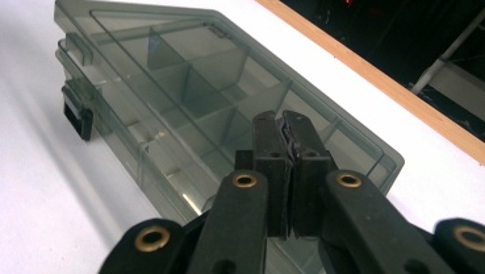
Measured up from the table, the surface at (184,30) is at four centimetres.
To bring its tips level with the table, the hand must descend nine centimetres.
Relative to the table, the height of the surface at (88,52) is five centimetres.
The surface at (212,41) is three centimetres above the table.
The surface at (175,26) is four centimetres above the table.
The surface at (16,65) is zero centimetres above the table.
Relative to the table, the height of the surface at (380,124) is zero centimetres.
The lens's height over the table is sixteen centimetres.
